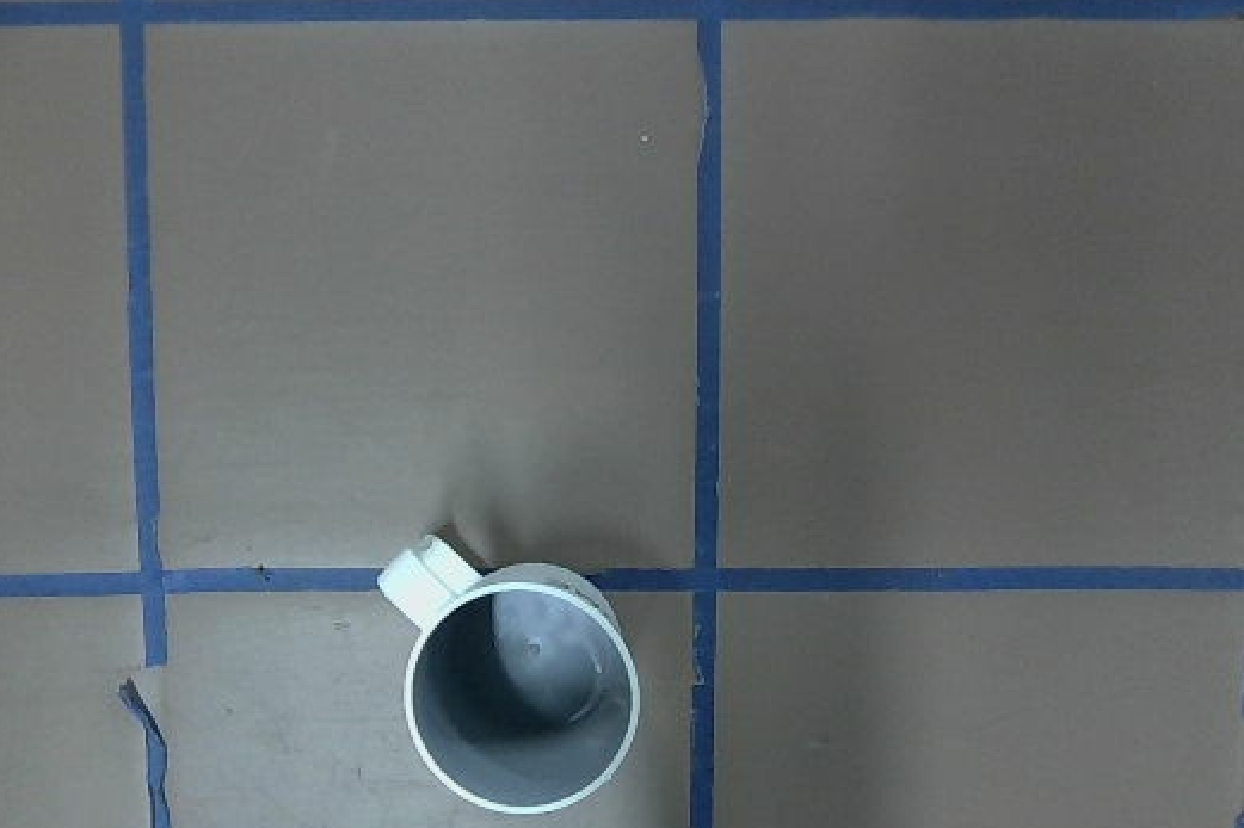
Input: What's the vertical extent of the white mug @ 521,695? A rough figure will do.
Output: It's 10 centimeters tall.
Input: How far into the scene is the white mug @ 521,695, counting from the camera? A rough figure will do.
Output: It's about 49 centimeters away.
